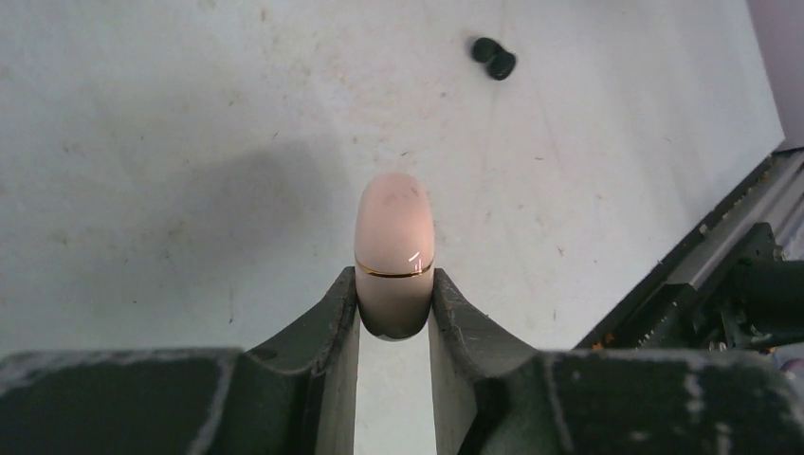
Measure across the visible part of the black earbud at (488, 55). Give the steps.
Actual size ≈ 2.6 cm
Edge pixels: (473, 44), (510, 72)
Size in pixels = √((510 − 473)² + (72 − 44)²) = 46 px
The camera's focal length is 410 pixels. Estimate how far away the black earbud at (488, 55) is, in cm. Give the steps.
Distance from the camera = focal length × actual size / size in pixels = 410 × 2.6 / 46 = 23.2 cm
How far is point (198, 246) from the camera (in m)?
0.146
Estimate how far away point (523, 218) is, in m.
0.237
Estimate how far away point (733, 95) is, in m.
0.427
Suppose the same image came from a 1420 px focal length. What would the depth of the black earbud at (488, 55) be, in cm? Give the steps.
Distance from the camera = focal length × actual size / size in pixels = 1420 × 2.6 / 46 = 80.3 cm
